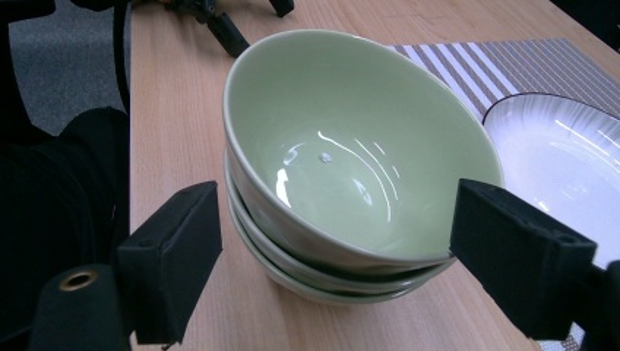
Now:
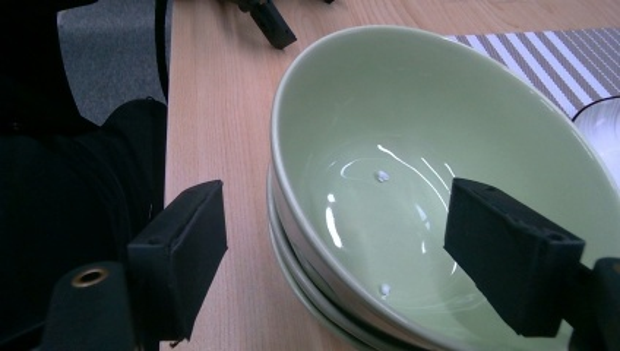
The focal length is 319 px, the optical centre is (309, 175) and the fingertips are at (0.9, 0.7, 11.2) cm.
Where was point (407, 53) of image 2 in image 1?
[341, 53]
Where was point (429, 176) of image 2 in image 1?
[365, 157]
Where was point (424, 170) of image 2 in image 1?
[361, 153]
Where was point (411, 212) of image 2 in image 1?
[351, 187]
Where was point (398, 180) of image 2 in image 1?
[339, 161]
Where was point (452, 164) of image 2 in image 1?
[384, 148]
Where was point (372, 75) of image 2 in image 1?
[313, 72]
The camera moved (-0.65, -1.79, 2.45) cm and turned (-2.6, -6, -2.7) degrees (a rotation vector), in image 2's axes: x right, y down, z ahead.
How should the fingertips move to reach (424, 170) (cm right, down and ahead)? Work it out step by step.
Same point in image 1: (361, 153)
Lens distortion: small
Without the rotation = (361, 153) rotated by (2.6, 6, 2.7) degrees = (398, 141)
Disparity in y = 141 − 170 = -29 px
Pixels from centre = 141 − 175 = -34 px
Depth = (focal length × move down − pixels from centre × move ahead) ÷ disparity = (319 × (-1.79) − (-34) × 2.45) ÷ (-29) = (-571.01 − (-83.3)) ÷ (-29) = -487.71 ÷ (-29) = 16.8 cm
Right of the camera = (x − centre x) × depth ÷ focal length = (424 − 309) × 16.8 ÷ 319 = 6.1 cm
Down from the camera = (y − centre y) × depth ÷ focal length = (170 − 175) × 16.8 ÷ 319 = -0.3 cm
Offset = (right, down, depth) − fingertips = (6.1, -0.3, 16.8) − (0.9, 0.7, 11.2) = (5.2, -1.0, 5.6) cm
Is that point where the fingertips would close? no
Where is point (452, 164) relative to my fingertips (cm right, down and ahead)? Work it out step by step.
Same point in image 1: (384, 148)
Lens distortion: small
Without the rotation = (384, 148) rotated by (2.6, 6, 2.7) degrees = (422, 137)
Disparity in x = 422 − 452 = -30 px
Pixels from centre = 422 − 309 = 113 px
Depth = (focal length × move right − pixels from centre × move ahead) ÷ disparity = (319 × (-0.65) − 113 × 2.45) ÷ (-30) = (-207.35 − 276.85) ÷ (-30) = -484.2 ÷ (-30) = 16.1 cm
Right of the camera = (x − centre x) × depth ÷ focal length = (452 − 309) × 16.1 ÷ 319 = 7.2 cm
Down from the camera = (y − centre y) × depth ÷ focal length = (164 − 175) × 16.1 ÷ 319 = -0.6 cm
Offset = (right, down, depth) − fingertips = (7.2, -0.6, 16.1) − (0.9, 0.7, 11.2) = (6.3, -1.3, 4.9) cm
Is that point where the fingertips would close? no
